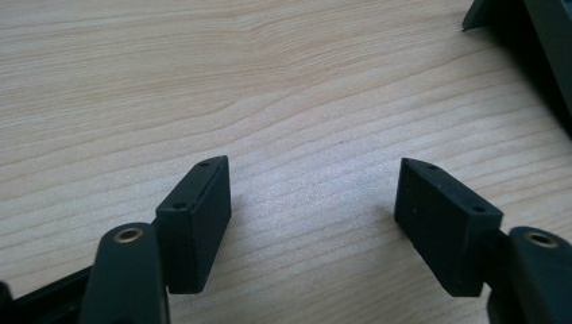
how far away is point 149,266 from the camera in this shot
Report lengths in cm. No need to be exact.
around 6 centimeters
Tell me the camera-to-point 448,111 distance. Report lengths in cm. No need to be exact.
around 13 centimeters
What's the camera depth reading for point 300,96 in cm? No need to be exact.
around 14 centimeters
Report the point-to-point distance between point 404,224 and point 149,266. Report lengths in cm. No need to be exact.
around 8 centimeters
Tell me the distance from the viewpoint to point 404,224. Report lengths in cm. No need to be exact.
around 10 centimeters
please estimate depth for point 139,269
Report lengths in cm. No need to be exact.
around 6 centimeters
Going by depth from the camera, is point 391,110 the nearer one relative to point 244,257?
no
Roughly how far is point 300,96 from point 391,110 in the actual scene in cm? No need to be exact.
around 4 centimeters
